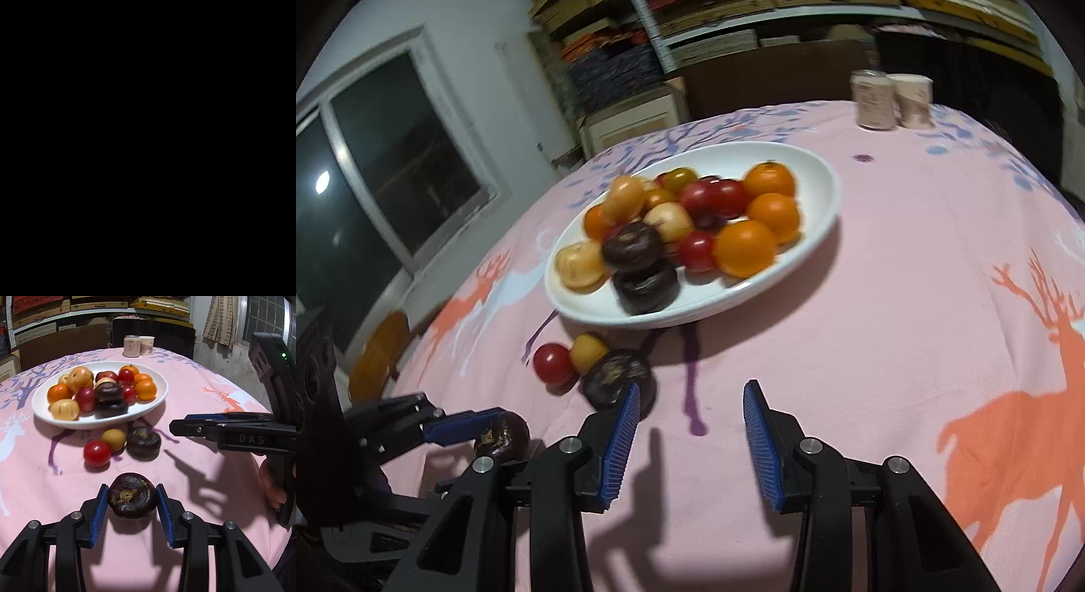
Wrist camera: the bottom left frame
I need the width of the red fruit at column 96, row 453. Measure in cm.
about 3.1 centimetres
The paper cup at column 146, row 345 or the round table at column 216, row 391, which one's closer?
the round table
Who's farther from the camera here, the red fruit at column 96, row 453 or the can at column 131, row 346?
the can
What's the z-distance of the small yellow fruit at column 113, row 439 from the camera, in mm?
about 169 millimetres
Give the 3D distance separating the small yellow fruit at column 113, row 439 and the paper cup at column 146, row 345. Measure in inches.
about 20.4 inches
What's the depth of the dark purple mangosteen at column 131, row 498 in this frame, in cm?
about 10.5 centimetres
